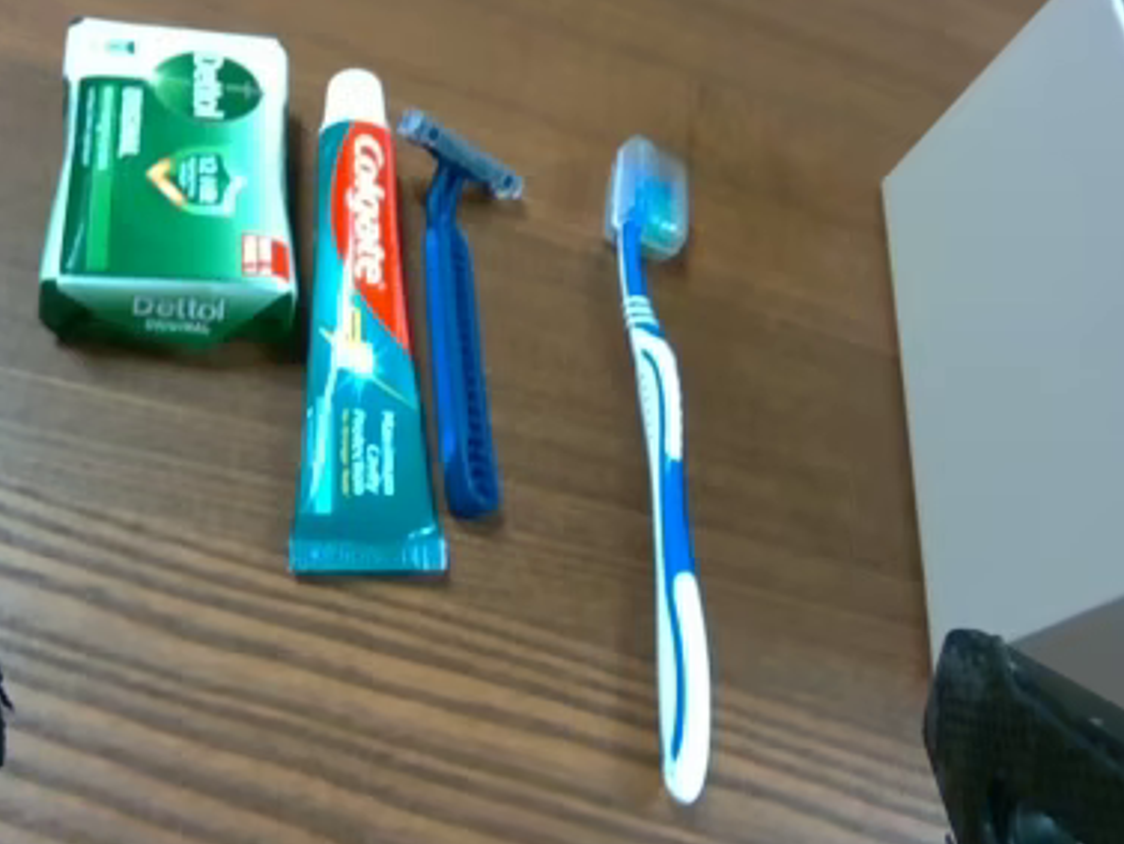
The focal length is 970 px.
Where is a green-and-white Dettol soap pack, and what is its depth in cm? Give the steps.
Pixel: (165, 269)
Endpoints: (60, 177), (283, 191)
Size in pixels = sqrt((283 - 60)^2 + (191 - 177)^2) = 223 px
Actual size: about 5.1 cm
Distance from the camera = focal length * actual size / size in pixels = 970 * 5.1 / 223 = 22.2 cm
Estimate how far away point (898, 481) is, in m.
0.28
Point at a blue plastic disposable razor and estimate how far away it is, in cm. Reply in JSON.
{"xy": [463, 165], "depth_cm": 27.8}
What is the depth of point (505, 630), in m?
0.22
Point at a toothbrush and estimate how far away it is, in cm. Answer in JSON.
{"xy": [651, 177], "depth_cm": 29.9}
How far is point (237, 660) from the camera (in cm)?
19.6
